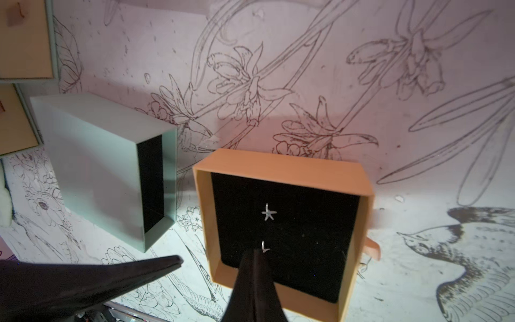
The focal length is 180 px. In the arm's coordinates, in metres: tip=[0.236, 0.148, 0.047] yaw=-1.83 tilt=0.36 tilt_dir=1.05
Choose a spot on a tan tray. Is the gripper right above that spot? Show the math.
Tan tray: pixel (279, 167)
Spot straight below the gripper: (266, 230)
Gap right in the image ≈ 0.006 m
Gap up in the image ≈ 0.042 m
Image right, in the arm's axes = (cos(yaw), sin(yaw)) = (cos(-1.83), sin(-1.83)) = (-0.256, -0.967)
Image up, in the arm's axes = (-sin(yaw), cos(yaw)) = (0.967, -0.256)
Move = gap right * image right + gap up * image up = 0.006 * (-0.256, -0.967) + 0.042 * (0.967, -0.256) = (0.039, -0.017) m
Goal = tip + move = (0.236, 0.148) + (0.039, -0.017) = (0.275, 0.131) m
Length of the move = sqrt(0.039^2 + (-0.017)^2) = 0.043 m
Lined up (within 0.02 m)? 0.043 >= 0.02, so no
